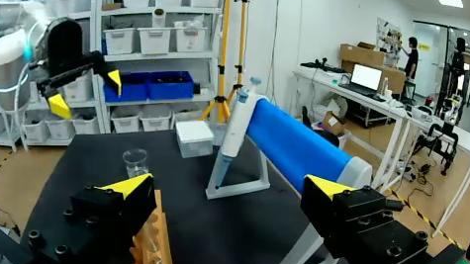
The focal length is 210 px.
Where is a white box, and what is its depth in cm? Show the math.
Position in the image: (196, 135)
Edge pixels: (178, 141), (212, 135)
Span in pixels = sqrt((212 - 178)**2 + (141 - 135)**2) = 35 px
Physical span ~ 10.7 cm
Depth = focal length * physical span / span in pixels = 210 * 10.7 / 35 = 64.2 cm
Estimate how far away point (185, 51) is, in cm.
181.8
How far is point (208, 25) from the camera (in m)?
2.221
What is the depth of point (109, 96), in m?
1.680
